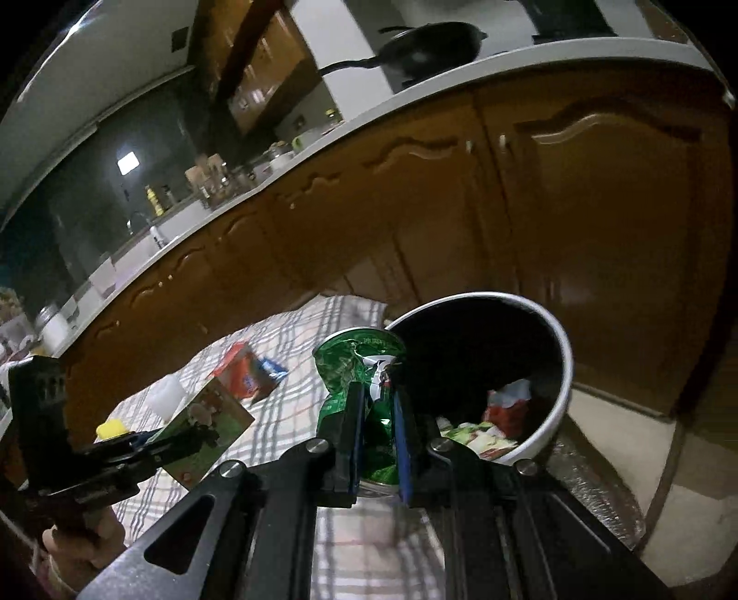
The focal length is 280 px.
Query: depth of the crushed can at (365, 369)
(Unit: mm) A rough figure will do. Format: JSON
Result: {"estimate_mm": 129}
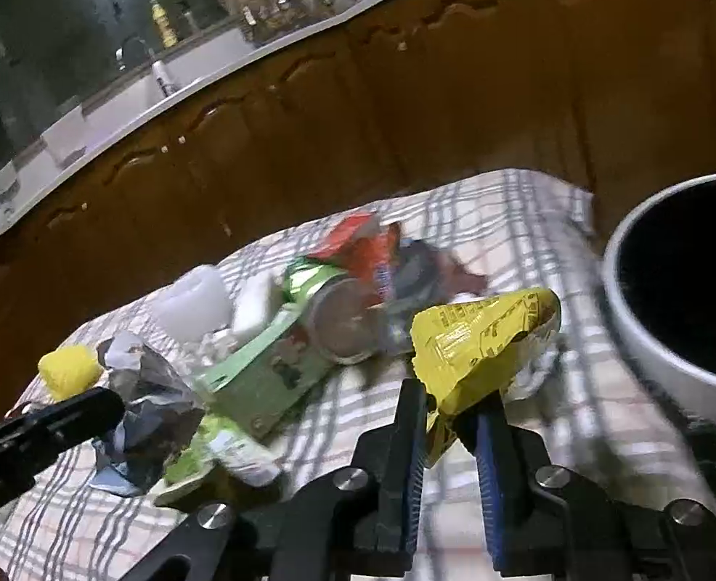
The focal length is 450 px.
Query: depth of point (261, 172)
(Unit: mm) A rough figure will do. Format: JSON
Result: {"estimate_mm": 1502}
